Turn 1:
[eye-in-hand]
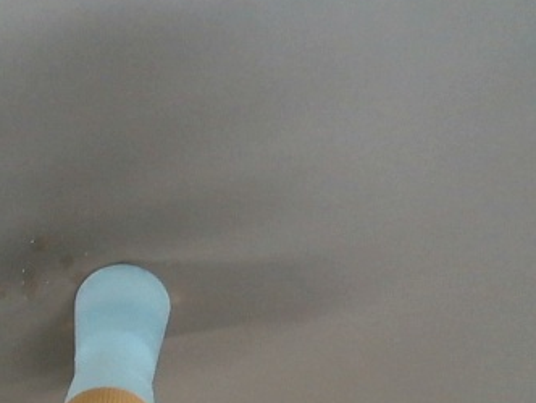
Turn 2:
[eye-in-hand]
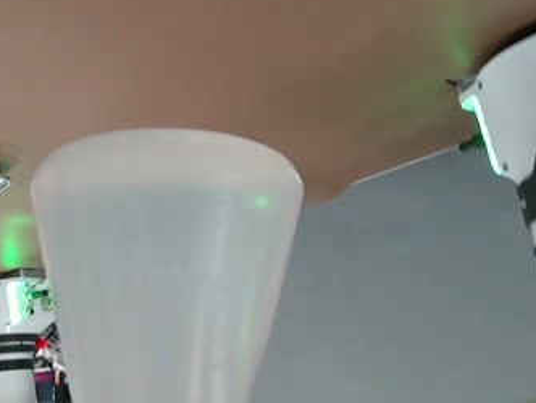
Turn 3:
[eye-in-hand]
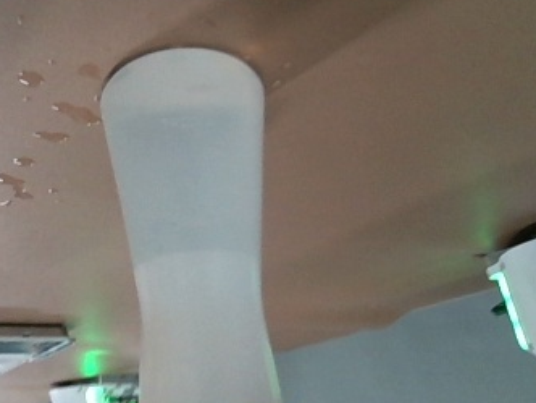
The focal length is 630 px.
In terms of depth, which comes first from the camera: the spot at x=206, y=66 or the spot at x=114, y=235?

the spot at x=206, y=66

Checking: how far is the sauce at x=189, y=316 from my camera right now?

roughly 21.4 cm

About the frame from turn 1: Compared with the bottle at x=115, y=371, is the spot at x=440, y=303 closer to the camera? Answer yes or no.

no

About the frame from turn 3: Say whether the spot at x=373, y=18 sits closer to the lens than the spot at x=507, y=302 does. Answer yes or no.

yes

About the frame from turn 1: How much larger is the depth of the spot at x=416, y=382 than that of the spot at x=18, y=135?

roughly 12.0 cm

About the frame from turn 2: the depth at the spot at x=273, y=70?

roughly 53.9 cm

